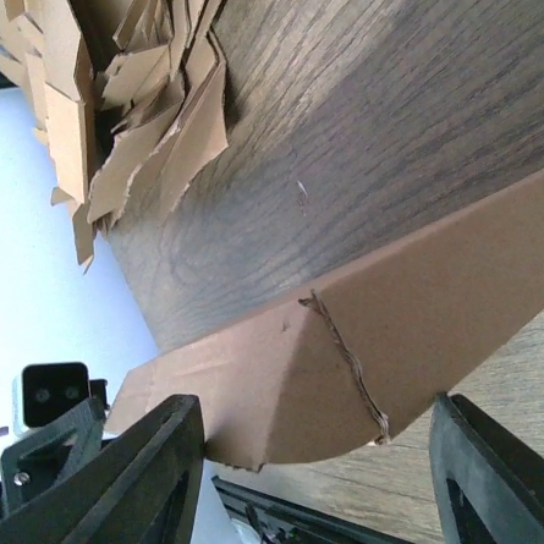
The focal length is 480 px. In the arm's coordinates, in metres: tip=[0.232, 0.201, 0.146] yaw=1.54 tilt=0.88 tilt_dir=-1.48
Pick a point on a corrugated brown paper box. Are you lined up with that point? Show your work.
Corrugated brown paper box: at (416, 312)
Spot straight below the gripper: (317, 422)
Error right in the image ≈ 0.002 m
Error up in the image ≈ 0.016 m
Image right, in the arm's axes = (cos(yaw), sin(yaw)) = (cos(1.54), sin(1.54)) = (0.031, 1.000)
Image up, in the arm's axes = (-sin(yaw), cos(yaw)) = (-1.000, 0.031)
Move = error right × image right + error up × image up = 0.002 × (0.031, 1.000) + 0.016 × (-1.000, 0.031) = (-0.016, 0.002) m
Target = tip + move = (0.232, 0.201) + (-0.016, 0.002) = (0.216, 0.203) m
Distance to move = √((-0.016)² + 0.002²) = 0.016 m
Lined up (within 0.02 m)? 0.016 < 0.02, so yes
